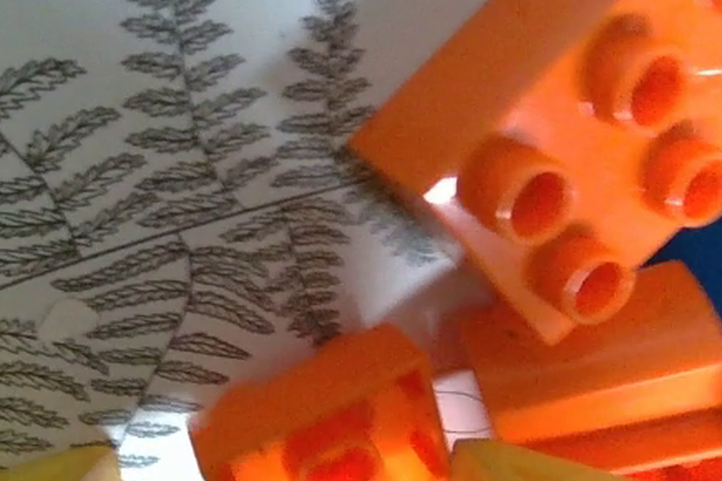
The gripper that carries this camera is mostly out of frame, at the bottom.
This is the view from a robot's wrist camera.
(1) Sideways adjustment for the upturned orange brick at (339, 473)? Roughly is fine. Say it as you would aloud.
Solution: Right: seven millimetres
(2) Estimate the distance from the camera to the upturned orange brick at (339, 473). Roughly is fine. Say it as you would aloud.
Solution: Eighty-five millimetres
